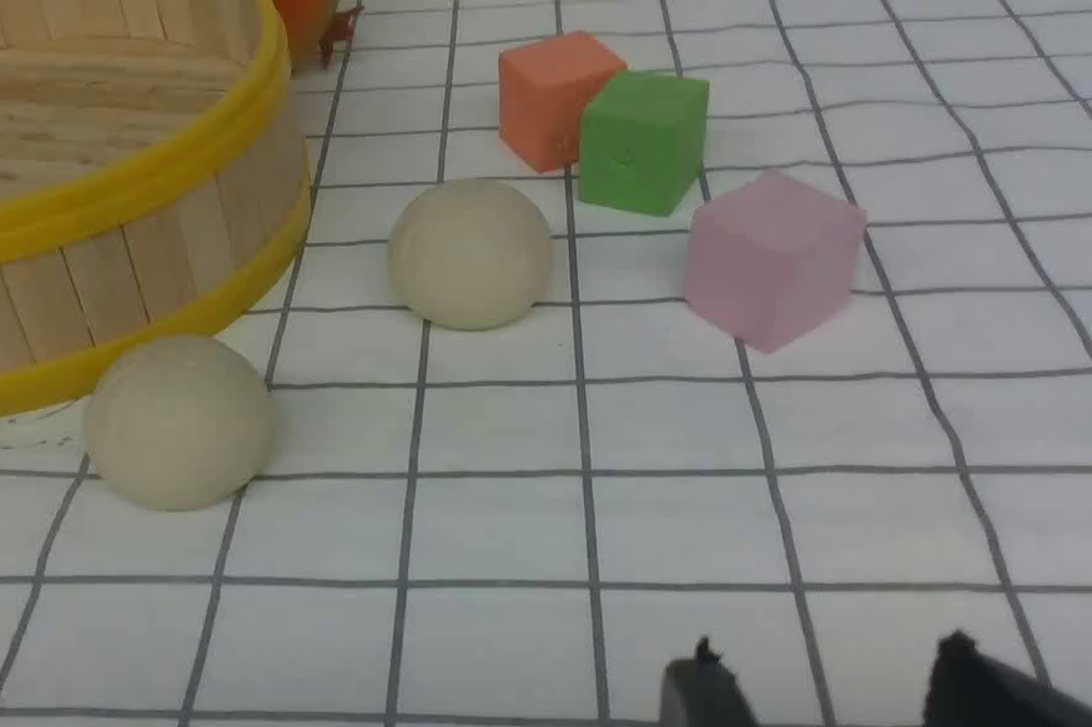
How wide is the pink cube at x=774, y=261 where the fingers would close on it?
a) 5.1 cm b) 3.4 cm
Answer: a) 5.1 cm
How far do you reckon the pink cube at x=774, y=261 is from the green cube at x=640, y=140?
a) 4.2 cm b) 8.4 cm
Answer: b) 8.4 cm
I want the one farther from the camera, the green cube at x=640, y=140 or the pink cube at x=774, y=261.
a) the green cube b) the pink cube
Answer: a) the green cube
